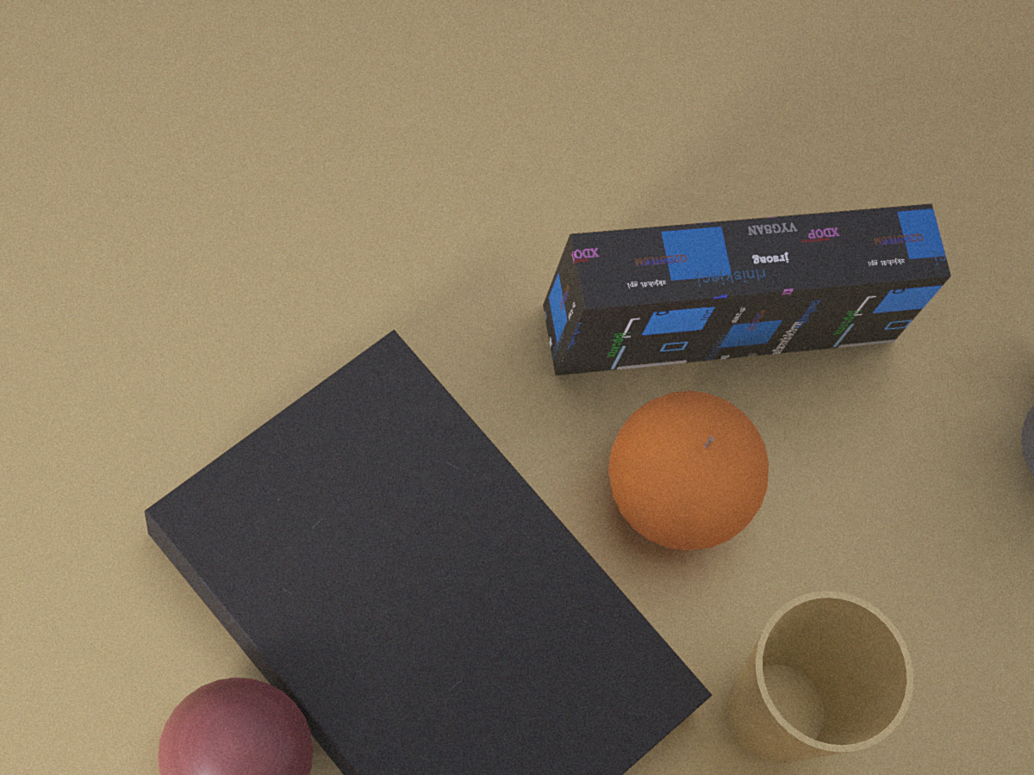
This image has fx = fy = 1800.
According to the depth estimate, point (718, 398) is 85.1 cm from the camera.
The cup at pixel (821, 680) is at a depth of 85.4 cm.
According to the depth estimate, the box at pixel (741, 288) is 84.3 cm from the camera.
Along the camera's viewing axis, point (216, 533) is 81.2 cm out.
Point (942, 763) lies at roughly 86.1 cm from the camera.
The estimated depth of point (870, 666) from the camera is 81.0 cm.
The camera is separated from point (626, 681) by 81.4 cm.
